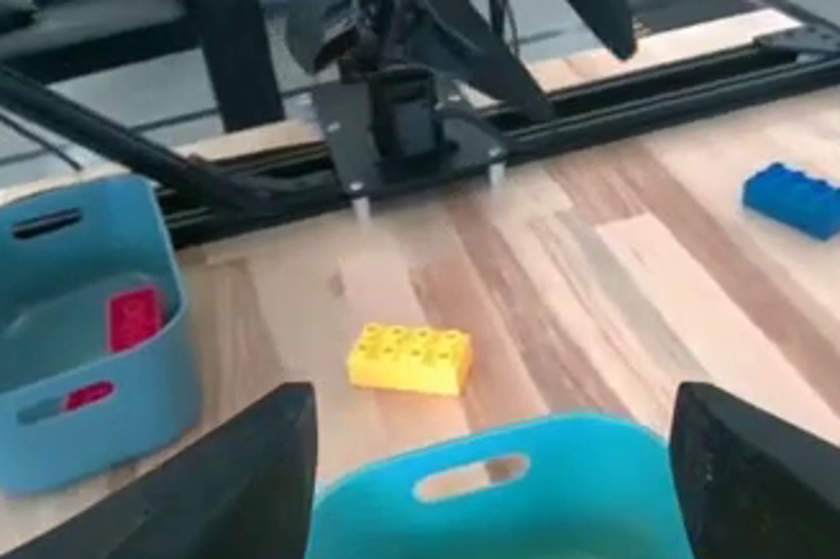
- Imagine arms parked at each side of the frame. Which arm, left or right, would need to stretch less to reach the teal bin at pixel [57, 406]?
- left
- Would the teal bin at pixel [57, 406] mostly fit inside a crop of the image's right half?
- no
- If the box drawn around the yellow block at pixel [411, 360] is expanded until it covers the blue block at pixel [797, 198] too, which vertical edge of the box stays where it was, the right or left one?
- left
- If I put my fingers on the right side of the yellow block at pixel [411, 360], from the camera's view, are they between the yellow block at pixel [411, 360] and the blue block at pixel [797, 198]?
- yes
